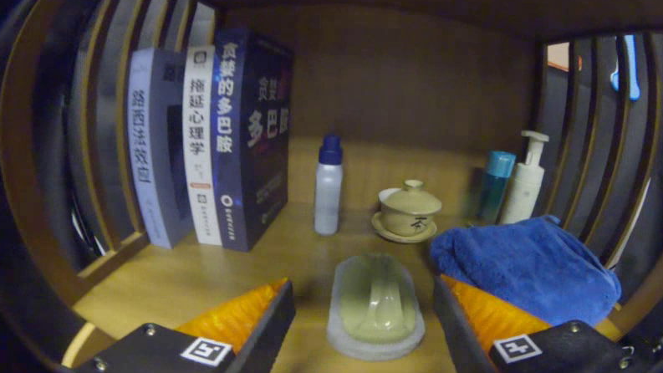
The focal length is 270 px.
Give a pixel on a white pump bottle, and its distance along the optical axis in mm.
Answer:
[524,181], 311 mm

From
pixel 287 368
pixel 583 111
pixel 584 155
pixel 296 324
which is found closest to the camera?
pixel 287 368

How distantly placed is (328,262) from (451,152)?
26.6 cm

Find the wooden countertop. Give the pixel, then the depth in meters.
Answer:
[177, 278], 0.235 meters

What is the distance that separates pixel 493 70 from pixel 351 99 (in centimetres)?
23.7

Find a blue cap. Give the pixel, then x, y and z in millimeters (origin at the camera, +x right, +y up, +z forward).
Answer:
(331, 155), at (0, 41, 314)

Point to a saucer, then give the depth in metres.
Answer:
(392, 237), 0.324 metres

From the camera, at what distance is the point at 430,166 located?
40.5cm

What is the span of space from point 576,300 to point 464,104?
345mm

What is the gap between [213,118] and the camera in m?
0.241

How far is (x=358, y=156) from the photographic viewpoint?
1.336ft

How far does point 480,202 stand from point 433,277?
0.162m

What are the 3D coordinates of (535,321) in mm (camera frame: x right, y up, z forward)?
(78, -64, 73)

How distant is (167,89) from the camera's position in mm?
232

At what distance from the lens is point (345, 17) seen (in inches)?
13.07

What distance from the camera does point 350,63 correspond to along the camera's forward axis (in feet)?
1.175

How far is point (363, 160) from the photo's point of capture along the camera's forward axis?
1.342 feet

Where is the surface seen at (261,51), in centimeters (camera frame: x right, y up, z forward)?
(-7.8, 15.8, 24.6)

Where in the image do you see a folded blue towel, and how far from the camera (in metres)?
(528, 269), 0.187 metres

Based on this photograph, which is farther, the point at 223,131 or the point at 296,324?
the point at 223,131

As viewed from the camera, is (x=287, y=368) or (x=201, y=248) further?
(x=201, y=248)

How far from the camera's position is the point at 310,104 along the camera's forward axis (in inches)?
15.11
